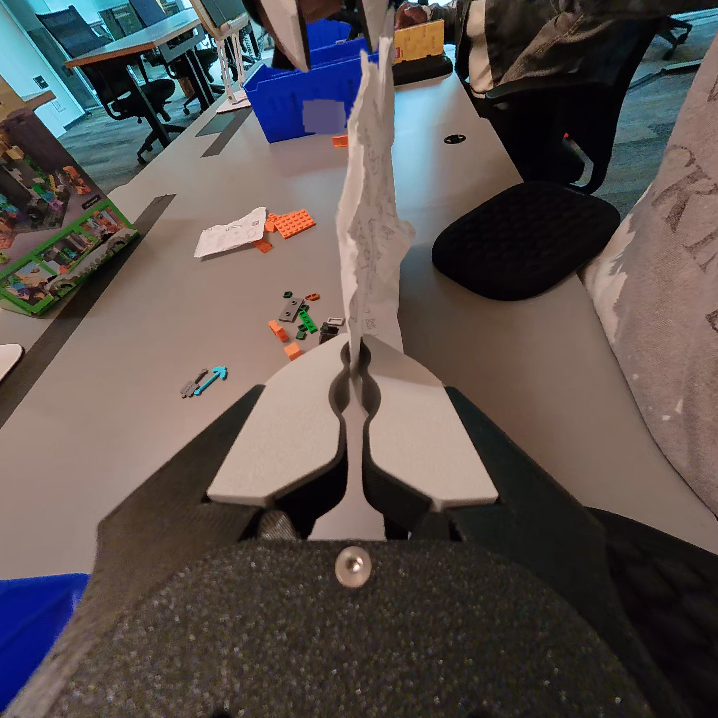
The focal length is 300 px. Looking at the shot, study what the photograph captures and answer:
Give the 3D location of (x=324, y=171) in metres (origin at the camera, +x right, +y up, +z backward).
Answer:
(-0.059, 0.320, -0.512)

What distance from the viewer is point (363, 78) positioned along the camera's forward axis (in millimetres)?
118

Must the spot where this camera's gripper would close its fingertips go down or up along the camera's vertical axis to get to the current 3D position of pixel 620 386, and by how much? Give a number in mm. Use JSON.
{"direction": "down", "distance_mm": 29}

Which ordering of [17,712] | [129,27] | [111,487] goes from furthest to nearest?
[129,27]
[111,487]
[17,712]

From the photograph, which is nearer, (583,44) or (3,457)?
(3,457)

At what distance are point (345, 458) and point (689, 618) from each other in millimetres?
181

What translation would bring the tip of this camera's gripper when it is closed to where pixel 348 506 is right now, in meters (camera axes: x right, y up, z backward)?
(-0.006, -0.108, -0.057)

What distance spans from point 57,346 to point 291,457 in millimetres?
445

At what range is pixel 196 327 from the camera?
333 mm

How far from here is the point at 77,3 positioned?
158.23 inches

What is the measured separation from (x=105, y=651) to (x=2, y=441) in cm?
39.2

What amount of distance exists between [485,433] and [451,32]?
141.1cm

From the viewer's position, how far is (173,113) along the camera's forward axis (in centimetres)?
366.0

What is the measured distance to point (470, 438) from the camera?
7.8cm

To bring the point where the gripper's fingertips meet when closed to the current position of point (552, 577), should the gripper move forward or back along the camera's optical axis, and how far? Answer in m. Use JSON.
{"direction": "back", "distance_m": 0.092}

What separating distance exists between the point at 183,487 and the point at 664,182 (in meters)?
0.33

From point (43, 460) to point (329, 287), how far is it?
30.5 centimetres

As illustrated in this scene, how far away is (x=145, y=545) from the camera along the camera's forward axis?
0.06 m

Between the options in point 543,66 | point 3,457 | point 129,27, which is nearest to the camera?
point 3,457

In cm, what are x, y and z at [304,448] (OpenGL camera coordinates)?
(-1.3, -2.2, -7.4)

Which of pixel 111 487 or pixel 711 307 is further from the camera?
pixel 111 487

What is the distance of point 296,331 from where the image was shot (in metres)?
0.30

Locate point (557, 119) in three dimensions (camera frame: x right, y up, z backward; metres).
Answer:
(0.511, 0.618, -0.777)

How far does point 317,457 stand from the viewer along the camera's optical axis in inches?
2.83

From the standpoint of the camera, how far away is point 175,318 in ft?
1.15

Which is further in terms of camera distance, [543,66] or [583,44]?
[543,66]

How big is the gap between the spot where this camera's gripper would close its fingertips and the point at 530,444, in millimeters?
148
